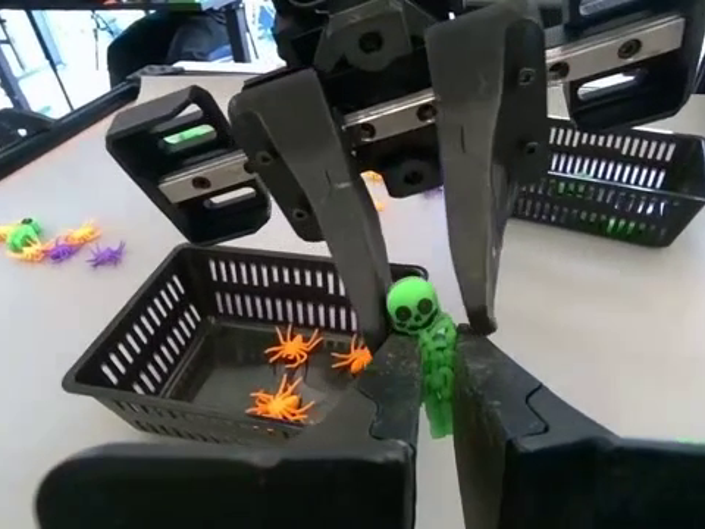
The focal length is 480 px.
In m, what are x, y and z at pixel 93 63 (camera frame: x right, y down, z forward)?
(-1.561, -1.208, 2.895)

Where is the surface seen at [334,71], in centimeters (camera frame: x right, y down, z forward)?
(-0.5, -5.8, 14.2)

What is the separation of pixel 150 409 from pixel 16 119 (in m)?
0.50

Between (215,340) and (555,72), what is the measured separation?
0.25m

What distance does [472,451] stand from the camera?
2.61 inches

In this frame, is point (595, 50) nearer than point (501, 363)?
No

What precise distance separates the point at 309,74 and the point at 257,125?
20 mm

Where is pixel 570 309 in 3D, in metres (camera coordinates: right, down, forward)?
(0.147, 0.030, 0.316)

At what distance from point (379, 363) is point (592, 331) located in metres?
0.26

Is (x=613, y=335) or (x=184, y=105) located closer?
(x=184, y=105)

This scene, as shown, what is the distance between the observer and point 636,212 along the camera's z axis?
0.34 m

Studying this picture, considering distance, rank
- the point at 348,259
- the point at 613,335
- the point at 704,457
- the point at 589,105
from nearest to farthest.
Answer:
the point at 704,457, the point at 348,259, the point at 589,105, the point at 613,335

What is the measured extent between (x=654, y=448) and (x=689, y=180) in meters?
0.42

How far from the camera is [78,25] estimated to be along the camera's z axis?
9.048ft

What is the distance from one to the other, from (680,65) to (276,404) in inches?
9.15

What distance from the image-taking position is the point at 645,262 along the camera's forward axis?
34.8 centimetres

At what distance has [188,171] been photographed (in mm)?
164

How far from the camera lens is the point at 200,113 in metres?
0.16

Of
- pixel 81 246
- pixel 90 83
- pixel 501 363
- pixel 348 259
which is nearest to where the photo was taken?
pixel 501 363

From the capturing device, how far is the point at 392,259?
0.37 metres

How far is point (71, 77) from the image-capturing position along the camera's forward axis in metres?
2.80

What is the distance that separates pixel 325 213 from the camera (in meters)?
0.13
